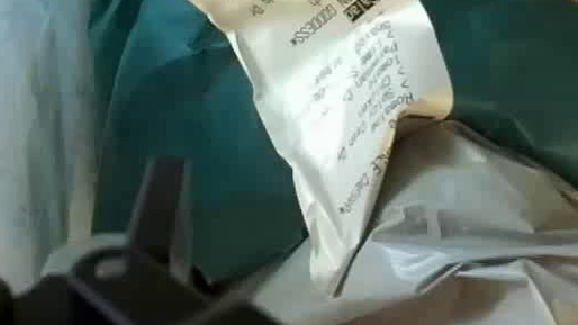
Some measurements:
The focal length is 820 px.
Measured from the camera, point <377, 315> is 289 millimeters away.
Point <435, 308> lies at roughly 273 millimeters from the camera.
Measured from the camera, point <82, 41> is 462 millimeters away.
The estimated distance from point <505, 174> to point <327, 39> is 82 millimeters.
The z-distance from the camera to point <107, 323> is 108 millimeters.
